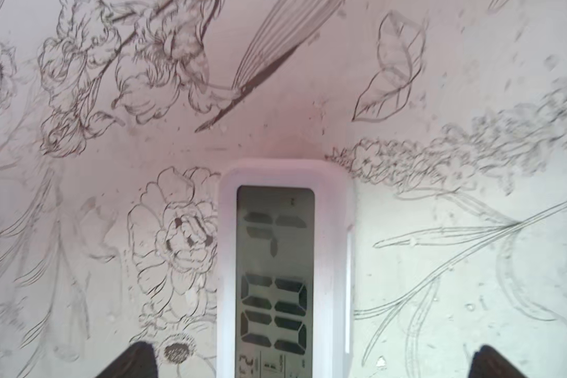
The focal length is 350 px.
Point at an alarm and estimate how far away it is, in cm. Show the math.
Location: (286, 201)
Endpoints: (218, 291), (351, 294)
Span in the image = √((351 − 218)² + (294 − 291)²) = 133 px
True span ≈ 7.6 cm
Depth = focal length × true span / span in the image = 350 × 7.6 / 133 = 20.0 cm
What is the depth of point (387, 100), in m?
0.220
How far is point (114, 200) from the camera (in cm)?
28.5
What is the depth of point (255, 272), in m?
0.198
